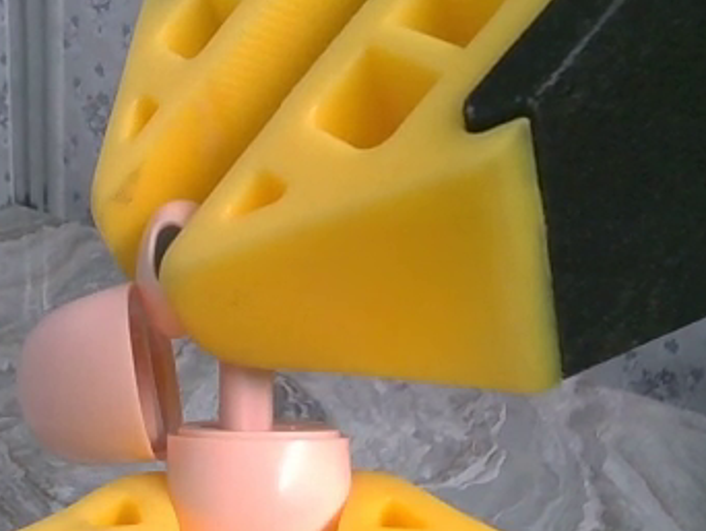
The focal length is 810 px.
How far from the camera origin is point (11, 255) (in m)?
0.721

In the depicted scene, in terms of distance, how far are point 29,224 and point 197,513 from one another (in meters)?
0.771

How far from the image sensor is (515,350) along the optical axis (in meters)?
0.082

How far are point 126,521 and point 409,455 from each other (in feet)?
1.635

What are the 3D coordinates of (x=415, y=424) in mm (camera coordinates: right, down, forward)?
(43, 113, 598)

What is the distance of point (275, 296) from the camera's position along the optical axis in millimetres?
79

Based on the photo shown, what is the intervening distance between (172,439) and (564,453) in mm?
551

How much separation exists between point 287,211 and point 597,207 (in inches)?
1.11

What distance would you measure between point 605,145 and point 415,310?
0.074 ft

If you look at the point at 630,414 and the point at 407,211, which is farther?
the point at 630,414

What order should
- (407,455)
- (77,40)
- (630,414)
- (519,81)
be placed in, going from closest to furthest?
(519,81)
(407,455)
(630,414)
(77,40)

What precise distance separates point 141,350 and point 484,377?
0.036 m

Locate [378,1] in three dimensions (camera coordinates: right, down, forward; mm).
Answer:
(3, -27, 82)

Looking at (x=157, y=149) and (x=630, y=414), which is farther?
(x=630, y=414)

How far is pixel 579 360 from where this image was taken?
8.9 centimetres

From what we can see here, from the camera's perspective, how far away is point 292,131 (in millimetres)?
80

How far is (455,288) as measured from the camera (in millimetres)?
77

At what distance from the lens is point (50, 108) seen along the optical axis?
2.709ft

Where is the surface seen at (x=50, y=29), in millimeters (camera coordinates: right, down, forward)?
(-309, -242, 788)

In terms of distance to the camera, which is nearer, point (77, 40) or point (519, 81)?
point (519, 81)

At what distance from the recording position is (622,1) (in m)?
0.066

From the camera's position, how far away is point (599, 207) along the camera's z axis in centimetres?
7.7

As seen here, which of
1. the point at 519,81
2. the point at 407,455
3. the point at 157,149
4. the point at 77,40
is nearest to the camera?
the point at 519,81
